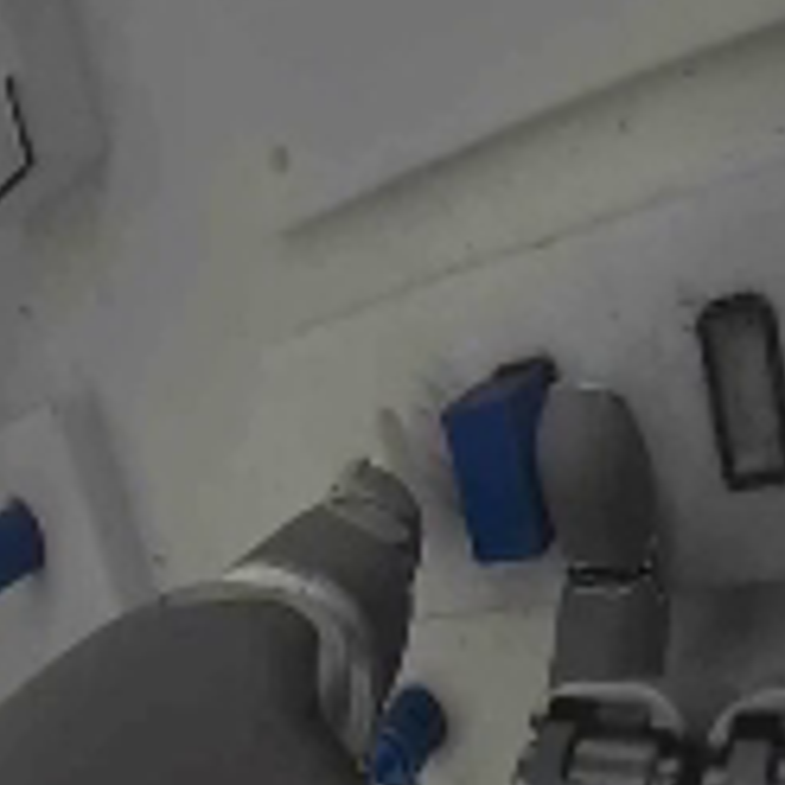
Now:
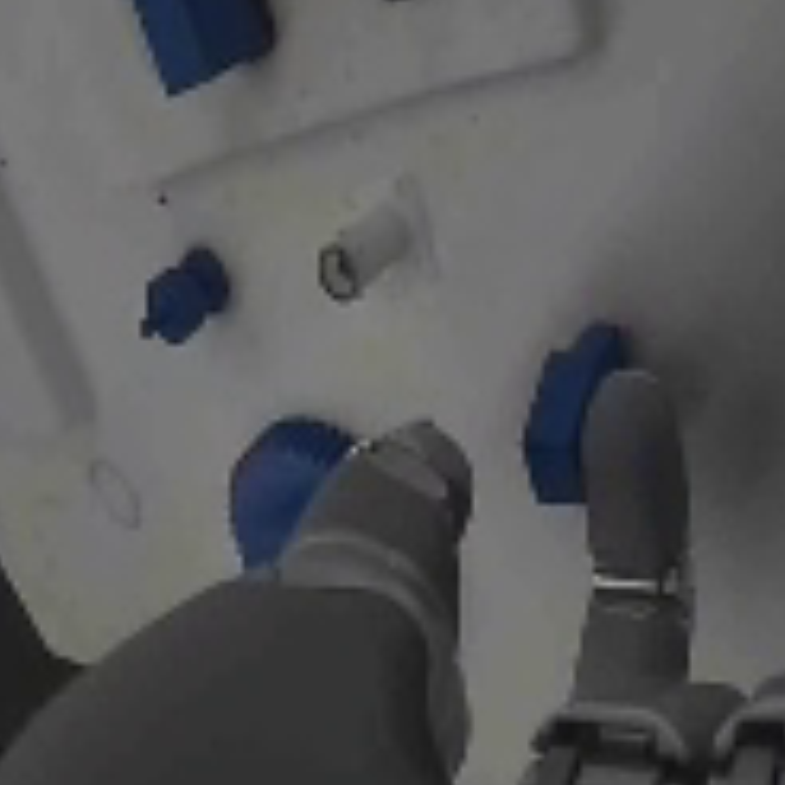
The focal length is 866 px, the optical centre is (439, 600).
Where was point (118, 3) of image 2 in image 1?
[379, 439]
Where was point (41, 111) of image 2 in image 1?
[229, 523]
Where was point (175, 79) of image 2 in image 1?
[497, 552]
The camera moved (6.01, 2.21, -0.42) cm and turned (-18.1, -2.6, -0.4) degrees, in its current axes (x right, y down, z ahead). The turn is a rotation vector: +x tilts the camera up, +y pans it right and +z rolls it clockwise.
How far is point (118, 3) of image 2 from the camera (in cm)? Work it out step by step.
Same point in image 1: (379, 439)
Lens distortion: too large to triangulate
Depth: about 15.0 cm
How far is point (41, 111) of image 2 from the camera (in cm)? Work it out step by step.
Same point in image 1: (229, 523)
Lens distortion: too large to triangulate
Depth: about 19.1 cm
